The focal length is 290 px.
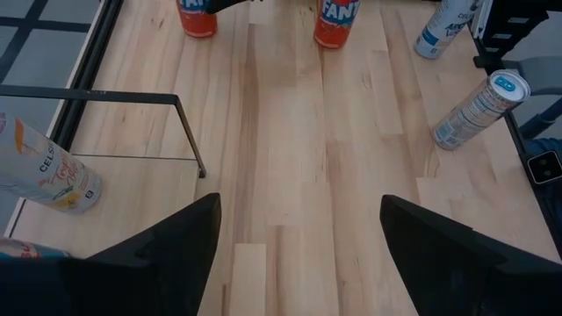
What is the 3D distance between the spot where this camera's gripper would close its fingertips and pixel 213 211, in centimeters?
3.8

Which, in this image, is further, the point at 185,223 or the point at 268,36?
the point at 268,36

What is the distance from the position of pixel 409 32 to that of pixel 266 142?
403 millimetres

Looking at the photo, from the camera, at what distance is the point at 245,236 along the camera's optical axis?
1.267 feet

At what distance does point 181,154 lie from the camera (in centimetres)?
42.9

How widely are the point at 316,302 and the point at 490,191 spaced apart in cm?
32.9

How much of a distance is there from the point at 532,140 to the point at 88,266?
651 mm

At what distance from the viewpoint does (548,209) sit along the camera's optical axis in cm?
44.2

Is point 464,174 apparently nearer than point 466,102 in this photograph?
No

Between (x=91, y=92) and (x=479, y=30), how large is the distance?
72.3cm

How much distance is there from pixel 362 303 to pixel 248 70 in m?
0.409

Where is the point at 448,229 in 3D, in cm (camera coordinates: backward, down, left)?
(-7.6, 1.9, -4.5)

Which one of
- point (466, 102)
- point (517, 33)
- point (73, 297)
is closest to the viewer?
point (73, 297)

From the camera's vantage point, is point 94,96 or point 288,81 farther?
point 288,81

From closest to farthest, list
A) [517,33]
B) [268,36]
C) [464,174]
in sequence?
[464,174] → [268,36] → [517,33]

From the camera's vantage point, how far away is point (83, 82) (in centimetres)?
45.2

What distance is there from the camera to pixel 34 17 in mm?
1616

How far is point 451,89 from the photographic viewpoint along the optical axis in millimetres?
535

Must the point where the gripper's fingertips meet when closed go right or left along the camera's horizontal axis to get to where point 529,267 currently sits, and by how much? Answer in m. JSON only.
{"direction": "right", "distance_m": 0.040}

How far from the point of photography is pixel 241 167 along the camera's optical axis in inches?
16.90

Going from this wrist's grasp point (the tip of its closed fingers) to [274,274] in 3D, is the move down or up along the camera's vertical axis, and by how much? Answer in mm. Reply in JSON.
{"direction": "down", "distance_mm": 129}

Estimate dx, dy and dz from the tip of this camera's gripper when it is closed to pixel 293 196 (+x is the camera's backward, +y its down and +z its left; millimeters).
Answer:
(-308, 33, -6)

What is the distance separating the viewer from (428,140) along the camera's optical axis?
18.89 inches

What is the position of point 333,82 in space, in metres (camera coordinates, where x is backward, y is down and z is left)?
(-0.517, -0.143, -0.092)

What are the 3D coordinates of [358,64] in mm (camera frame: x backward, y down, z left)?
(-540, -183, -145)

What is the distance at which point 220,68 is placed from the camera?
1.664ft

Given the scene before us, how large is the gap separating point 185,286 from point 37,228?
0.362 metres
